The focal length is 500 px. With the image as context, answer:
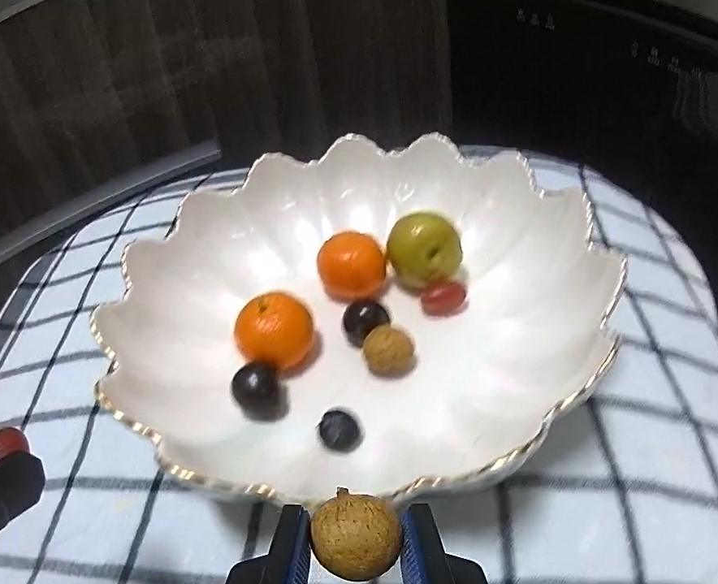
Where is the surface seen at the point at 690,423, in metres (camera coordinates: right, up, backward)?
(0.179, -0.062, -0.219)

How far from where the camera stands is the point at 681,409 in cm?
22.7

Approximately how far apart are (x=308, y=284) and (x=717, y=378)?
0.270 metres

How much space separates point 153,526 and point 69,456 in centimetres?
8.4

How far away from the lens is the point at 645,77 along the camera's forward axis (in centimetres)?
45.6

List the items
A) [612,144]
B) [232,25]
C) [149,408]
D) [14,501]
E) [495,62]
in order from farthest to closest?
[495,62]
[232,25]
[612,144]
[149,408]
[14,501]

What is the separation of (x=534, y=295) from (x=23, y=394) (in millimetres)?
352

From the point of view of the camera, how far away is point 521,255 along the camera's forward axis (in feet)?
0.999

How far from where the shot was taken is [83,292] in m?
0.380

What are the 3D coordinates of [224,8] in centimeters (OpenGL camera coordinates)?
(-18.4, 41.3, -61.5)

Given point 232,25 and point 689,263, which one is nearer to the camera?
point 689,263

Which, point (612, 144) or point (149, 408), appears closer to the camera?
point (149, 408)

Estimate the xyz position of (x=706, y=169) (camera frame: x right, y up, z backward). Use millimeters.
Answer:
(365, 149, -431)

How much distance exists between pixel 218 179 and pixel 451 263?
0.973ft

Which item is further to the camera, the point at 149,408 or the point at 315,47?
the point at 315,47

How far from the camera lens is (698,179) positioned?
445 millimetres

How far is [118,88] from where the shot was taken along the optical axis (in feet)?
2.005

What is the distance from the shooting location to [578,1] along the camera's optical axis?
48.6 cm

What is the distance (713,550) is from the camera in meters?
0.165

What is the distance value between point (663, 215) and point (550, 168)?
0.206m

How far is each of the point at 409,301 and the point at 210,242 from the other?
142 millimetres

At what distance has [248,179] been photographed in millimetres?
354

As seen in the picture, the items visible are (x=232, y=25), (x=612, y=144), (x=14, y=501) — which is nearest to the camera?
(x=14, y=501)
